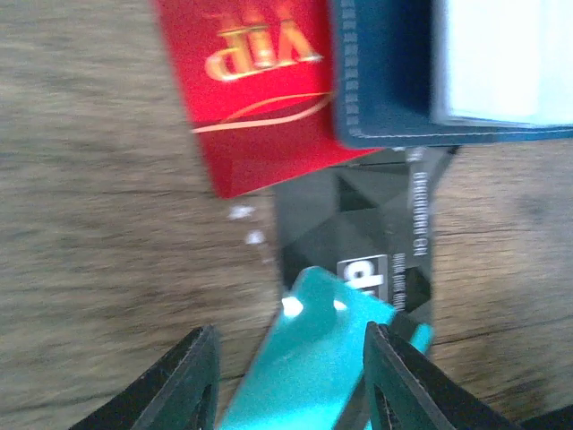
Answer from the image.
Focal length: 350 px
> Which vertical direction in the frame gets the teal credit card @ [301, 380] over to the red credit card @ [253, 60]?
up
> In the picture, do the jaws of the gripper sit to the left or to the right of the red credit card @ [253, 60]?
right
